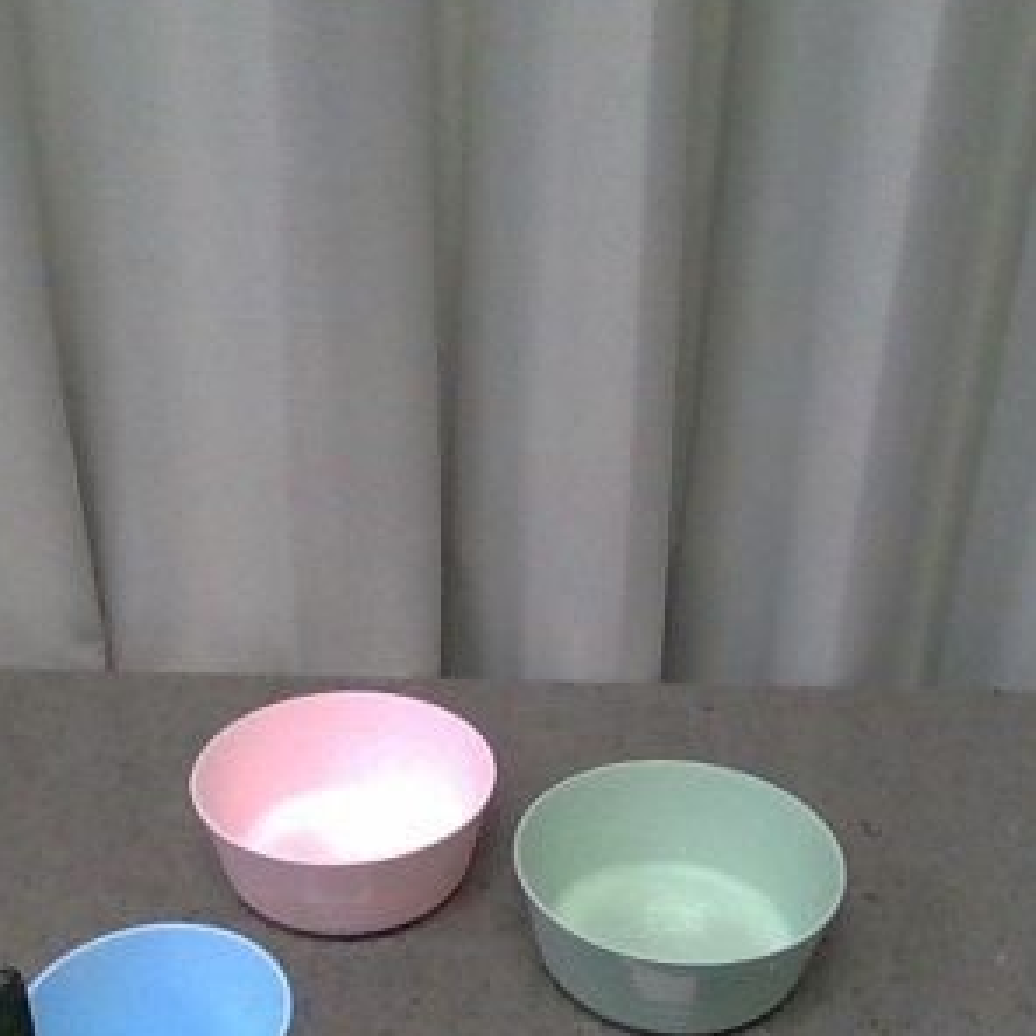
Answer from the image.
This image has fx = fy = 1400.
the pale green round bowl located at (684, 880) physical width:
11.4 cm
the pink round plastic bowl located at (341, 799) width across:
11.2 cm
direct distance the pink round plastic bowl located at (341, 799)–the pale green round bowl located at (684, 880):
15.2 cm
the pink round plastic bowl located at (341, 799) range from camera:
60.3 cm
